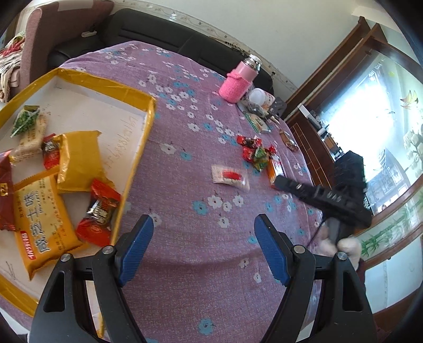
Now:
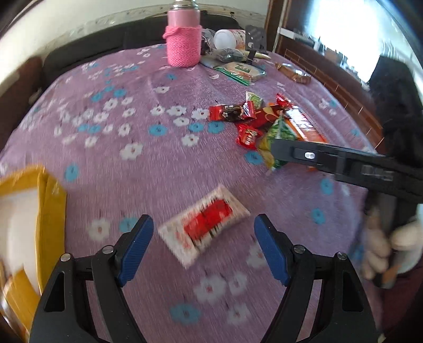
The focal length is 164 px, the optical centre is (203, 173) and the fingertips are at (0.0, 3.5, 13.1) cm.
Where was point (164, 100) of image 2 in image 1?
[214, 114]
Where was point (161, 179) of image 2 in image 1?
[205, 148]
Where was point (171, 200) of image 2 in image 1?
[208, 158]
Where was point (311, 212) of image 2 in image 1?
[266, 202]
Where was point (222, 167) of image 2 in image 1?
[232, 160]
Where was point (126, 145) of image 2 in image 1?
[191, 123]
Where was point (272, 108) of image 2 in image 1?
[265, 149]
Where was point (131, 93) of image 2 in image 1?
[197, 97]
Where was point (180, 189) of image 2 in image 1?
[213, 157]
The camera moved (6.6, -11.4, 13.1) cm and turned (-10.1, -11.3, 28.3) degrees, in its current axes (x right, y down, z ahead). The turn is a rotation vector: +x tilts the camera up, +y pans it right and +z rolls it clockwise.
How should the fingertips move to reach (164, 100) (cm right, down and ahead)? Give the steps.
Same point in image 1: (214, 114)
Lens distortion: small
With the camera's turn undone = (214, 114) rotated by (10.1, 11.3, -28.3) degrees = (208, 72)
Disparity in x = 208 − 164 = 44 px
Pixels from centre = 208 − 203 = 5 px
Depth = (focal length × move right − pixels from centre × move ahead) / disparity = (164 × 6.6 − 5 × 13.1) / 44 = (1082.4 − 65.5) / 44 = 1016.9 / 44 = 23.1 cm
Right of the camera ≈ -6.1 cm
Down from the camera ≈ -11.3 cm
From the fingertips = (right, down, depth) − fingertips = (-6.1, -11.3, 23.1) − (0.0, 3.5, 13.1) = (-6.1, -14.8, 10.0) cm
Is that point where the fingertips would close? no
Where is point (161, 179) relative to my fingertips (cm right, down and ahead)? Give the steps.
Same point in image 1: (205, 148)
Lens distortion: small
With the camera's turn undone = (205, 148) rotated by (10.1, 11.3, -28.3) degrees = (217, 112)
Disparity in y = 112 − 179 = -67 px
Pixels from centre = 112 − 173 = -61 px
Depth = (focal length × move down − pixels from centre × move ahead) / disparity = (164 × (-11.4) − (-61) × 13.1) / (-67) = (-1869.6 − (-799.1)) / (-67) = -1070.5 / (-67) = 16.0 cm
Right of the camera ≈ -4.2 cm
Down from the camera ≈ 0.7 cm
From the fingertips = (right, down, depth) − fingertips = (-4.2, 0.7, 16.0) − (0.0, 3.5, 13.1) = (-4.2, -2.8, 2.9) cm
Is that point where the fingertips would close? no
